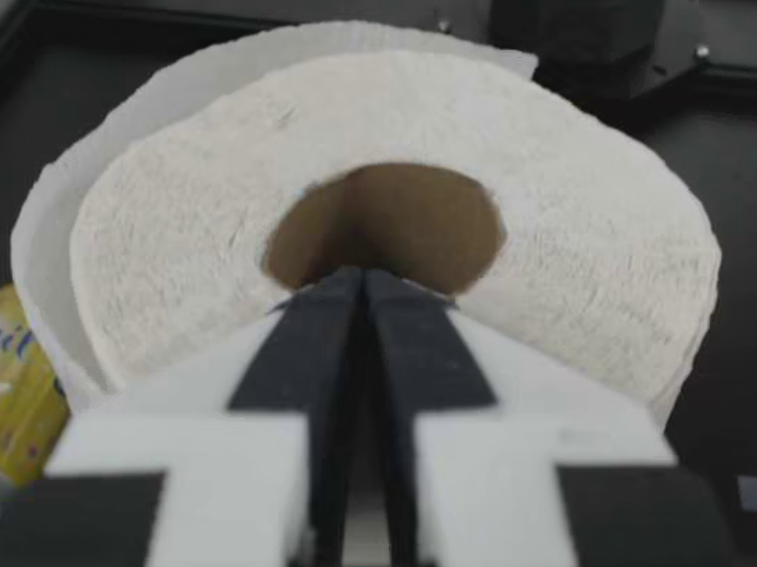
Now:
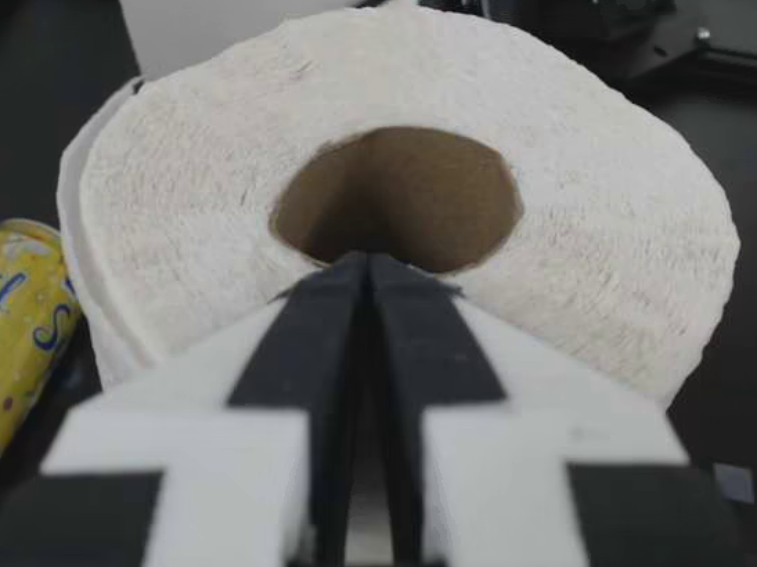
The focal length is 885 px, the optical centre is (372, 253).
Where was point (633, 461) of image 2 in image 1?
on the gripper
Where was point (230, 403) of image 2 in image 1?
on the gripper
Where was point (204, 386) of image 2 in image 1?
on the gripper
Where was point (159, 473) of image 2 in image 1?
on the gripper
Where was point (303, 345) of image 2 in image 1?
on the gripper
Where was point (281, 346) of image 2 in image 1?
on the gripper
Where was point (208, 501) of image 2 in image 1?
on the gripper
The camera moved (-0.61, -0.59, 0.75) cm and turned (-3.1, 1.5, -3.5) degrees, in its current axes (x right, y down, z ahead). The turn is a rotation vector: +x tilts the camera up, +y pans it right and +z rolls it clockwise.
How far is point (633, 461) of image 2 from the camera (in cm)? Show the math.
Same point in image 1: it moves with the camera, so can't triangulate
Estimated depth ≈ 6.2 cm
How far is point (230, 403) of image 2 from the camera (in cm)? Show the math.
Same point in image 1: it moves with the camera, so can't triangulate
Estimated depth ≈ 7.1 cm
